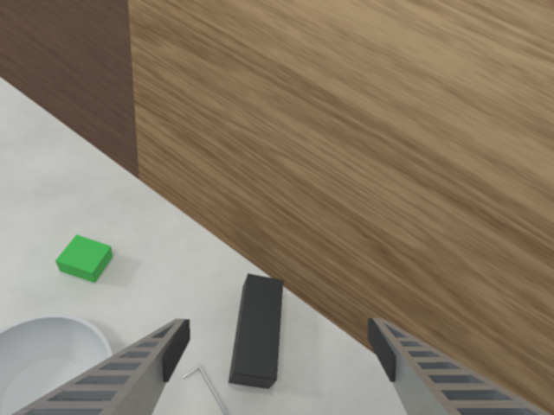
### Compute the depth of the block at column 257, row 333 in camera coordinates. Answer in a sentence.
From where the picture was taken, the block at column 257, row 333 is about 323 millimeters away.

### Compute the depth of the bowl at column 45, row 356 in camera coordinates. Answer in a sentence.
From where the picture was taken, the bowl at column 45, row 356 is about 292 millimeters away.

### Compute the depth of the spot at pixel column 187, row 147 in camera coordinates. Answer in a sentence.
From where the picture was taken, the spot at pixel column 187, row 147 is about 843 millimeters away.

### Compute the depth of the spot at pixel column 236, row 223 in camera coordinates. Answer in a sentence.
From where the picture was taken, the spot at pixel column 236, row 223 is about 907 millimeters away.

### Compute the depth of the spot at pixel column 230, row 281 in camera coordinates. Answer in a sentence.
From where the picture was taken, the spot at pixel column 230, row 281 is about 385 millimeters away.

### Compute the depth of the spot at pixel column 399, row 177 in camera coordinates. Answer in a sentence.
From where the picture was taken, the spot at pixel column 399, row 177 is about 575 millimeters away.

